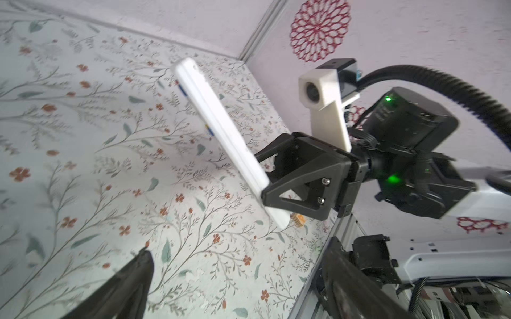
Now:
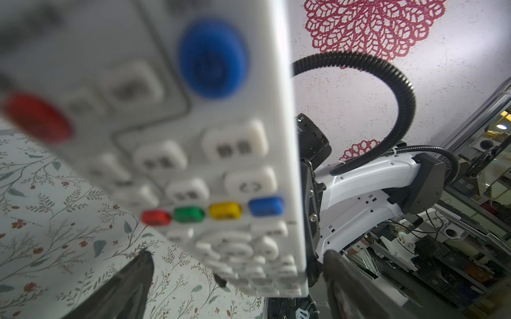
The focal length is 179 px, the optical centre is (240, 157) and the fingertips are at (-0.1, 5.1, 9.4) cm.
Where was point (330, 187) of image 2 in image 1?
[482, 192]
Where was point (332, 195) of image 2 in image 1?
[480, 203]
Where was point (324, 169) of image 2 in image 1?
[479, 170]
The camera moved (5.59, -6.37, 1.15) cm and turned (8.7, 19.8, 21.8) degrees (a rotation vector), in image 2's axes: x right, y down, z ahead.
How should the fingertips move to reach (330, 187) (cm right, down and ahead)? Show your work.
Match in image 1: (482, 192)
Lens distortion: small
With the camera's turn undone = (482, 192) rotated by (-8.7, -19.8, -21.8) degrees = (362, 148)
Disparity in y = 148 − 187 = -39 px
Pixels from centre = 148 − 157 = -9 px
Depth = (focal length × move down − pixels from centre × move ahead) / disparity = (179 × (-6.37) − (-9) × 1.15) / (-39) = (-1140.23 − (-10.35)) / (-39) = -1129.88 / (-39) = 29.0 cm
Right of the camera ≈ 14.6 cm
Down from the camera ≈ 4.6 cm
Offset = (right, down, depth) − fingertips = (14.6, 4.6, 29.0) − (-0.1, 5.1, 9.4) = (14.7, -0.5, 19.6) cm
Would the fingertips close on that exact spot? no
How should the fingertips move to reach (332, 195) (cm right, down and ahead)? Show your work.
Match in image 1: (480, 203)
Lens distortion: small
With the camera's turn undone = (480, 203) rotated by (-8.7, -19.8, -21.8) degrees = (365, 156)
Disparity in y = 156 − 195 = -39 px
Pixels from centre = 156 − 157 = -1 px
Depth = (focal length × move down − pixels from centre × move ahead) / disparity = (179 × (-6.37) − (-1) × 1.15) / (-39) = (-1140.23 − (-1.15)) / (-39) = -1139.08 / (-39) = 29.2 cm
Right of the camera ≈ 15.1 cm
Down from the camera ≈ 5.9 cm
Offset = (right, down, depth) − fingertips = (15.1, 5.9, 29.2) − (-0.1, 5.1, 9.4) = (15.2, 0.8, 19.8) cm
Would the fingertips close on that exact spot? no
